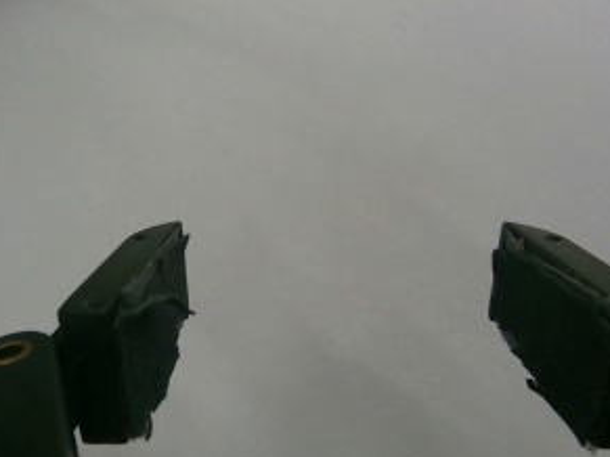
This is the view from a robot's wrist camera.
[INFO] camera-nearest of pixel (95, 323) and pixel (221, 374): Pixel (95, 323)
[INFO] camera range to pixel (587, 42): 25 cm
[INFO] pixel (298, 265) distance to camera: 18 cm
